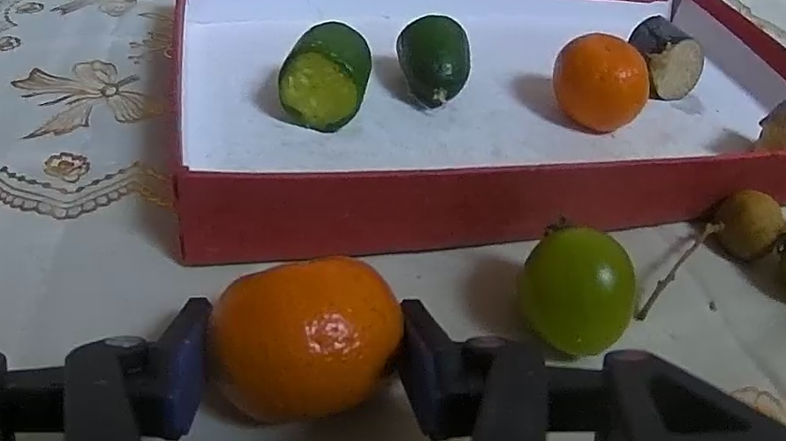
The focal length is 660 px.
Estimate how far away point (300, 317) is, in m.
0.124
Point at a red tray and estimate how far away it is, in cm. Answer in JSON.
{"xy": [416, 208], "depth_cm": 18.6}
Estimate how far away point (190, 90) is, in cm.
27.6
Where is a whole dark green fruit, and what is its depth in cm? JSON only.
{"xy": [434, 60], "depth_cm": 26.4}
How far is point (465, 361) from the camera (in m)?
0.105
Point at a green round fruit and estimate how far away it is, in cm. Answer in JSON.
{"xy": [577, 292], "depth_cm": 15.6}
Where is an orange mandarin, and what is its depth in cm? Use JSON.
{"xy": [306, 340], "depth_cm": 12.2}
